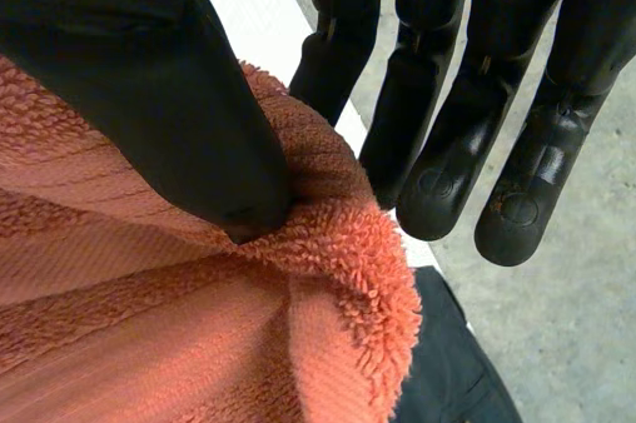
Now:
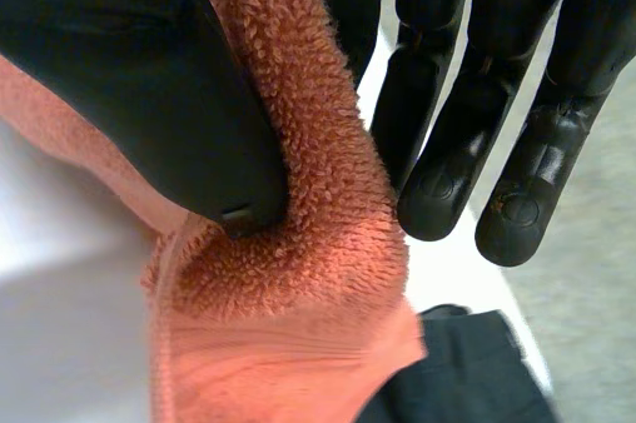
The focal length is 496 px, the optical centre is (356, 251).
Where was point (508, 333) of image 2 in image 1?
[448, 293]
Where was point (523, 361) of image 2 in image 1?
[466, 326]
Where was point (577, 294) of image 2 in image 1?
hidden
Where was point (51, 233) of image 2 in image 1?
out of view
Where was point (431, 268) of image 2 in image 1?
hidden
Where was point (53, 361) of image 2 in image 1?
out of view
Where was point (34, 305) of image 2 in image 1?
out of view
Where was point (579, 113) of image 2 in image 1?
on the gripper
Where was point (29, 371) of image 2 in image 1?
out of view
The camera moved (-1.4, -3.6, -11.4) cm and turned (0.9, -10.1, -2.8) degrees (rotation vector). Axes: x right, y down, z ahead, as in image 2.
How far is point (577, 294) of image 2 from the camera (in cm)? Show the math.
Match in image 1: hidden, so can't triangulate
Depth by eye ≈ 67.3 cm
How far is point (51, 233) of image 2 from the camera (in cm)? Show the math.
Match in image 1: out of view, so can't triangulate
Depth by eye ≈ 25.0 cm
